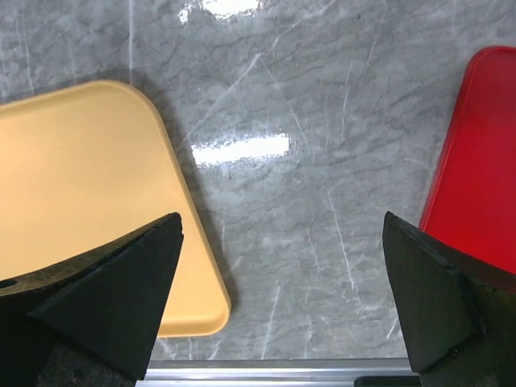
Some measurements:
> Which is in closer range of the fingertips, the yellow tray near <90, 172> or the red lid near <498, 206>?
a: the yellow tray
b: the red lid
b
